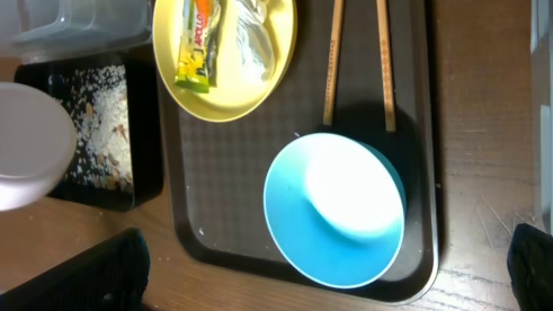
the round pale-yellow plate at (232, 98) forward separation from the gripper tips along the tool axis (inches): 11.0
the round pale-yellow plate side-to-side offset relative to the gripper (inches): left by 3.6
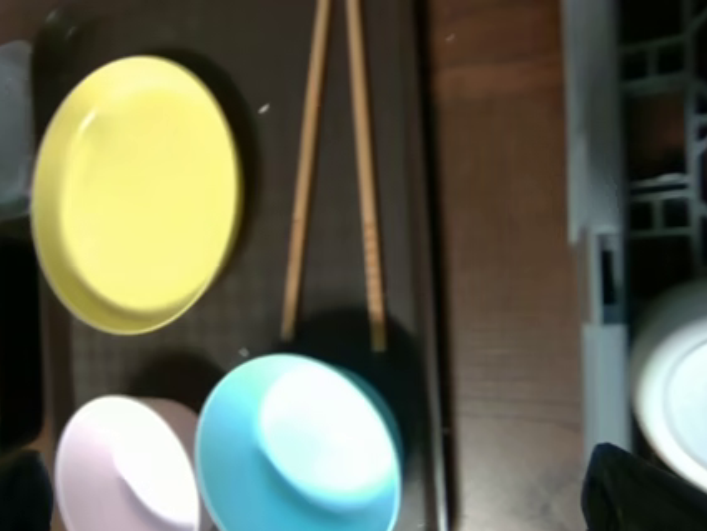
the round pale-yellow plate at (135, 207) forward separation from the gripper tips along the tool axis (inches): 11.8
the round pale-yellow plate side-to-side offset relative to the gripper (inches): left by 4.8
